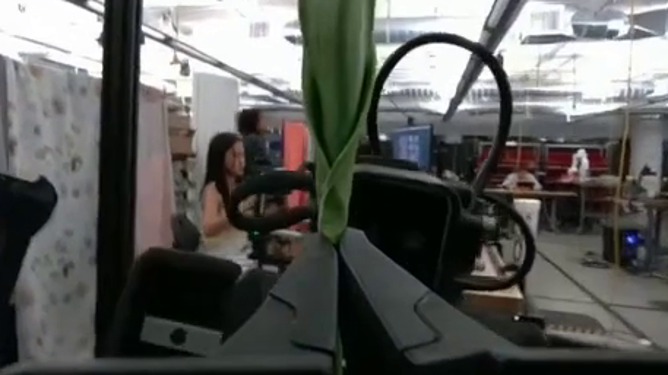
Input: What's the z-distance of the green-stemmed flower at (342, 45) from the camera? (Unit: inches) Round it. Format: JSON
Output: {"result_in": 4}
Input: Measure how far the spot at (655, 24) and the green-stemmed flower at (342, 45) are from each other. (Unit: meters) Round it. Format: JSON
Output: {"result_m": 5.81}
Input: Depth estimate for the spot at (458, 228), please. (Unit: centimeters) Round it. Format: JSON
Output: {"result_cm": 20}
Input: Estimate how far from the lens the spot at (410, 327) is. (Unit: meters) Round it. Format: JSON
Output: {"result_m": 0.07}
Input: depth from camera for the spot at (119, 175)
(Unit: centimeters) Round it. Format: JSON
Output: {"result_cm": 53}
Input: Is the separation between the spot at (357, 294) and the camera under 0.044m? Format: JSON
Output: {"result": false}
